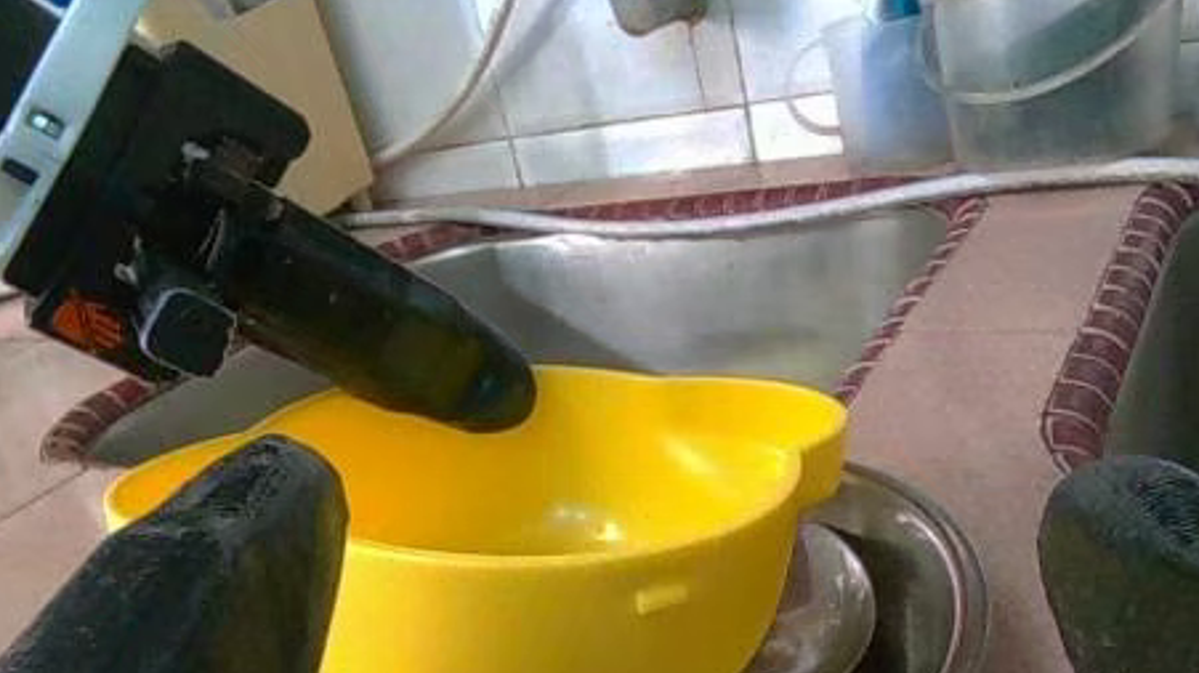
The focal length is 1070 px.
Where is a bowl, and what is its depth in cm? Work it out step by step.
Position in the image: (1051, 43)
Edge pixels: (928, 63), (1177, 41)
Size in pixels = sqrt((1177 - 928)^2 + (63 - 41)^2) = 250 px
True size ≈ 10.4 cm
Distance = focal length * true size / size in pixels = 1070 * 10.4 / 250 = 44.5 cm
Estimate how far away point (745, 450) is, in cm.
23.9
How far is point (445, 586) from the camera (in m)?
0.158
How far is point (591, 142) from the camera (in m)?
0.717
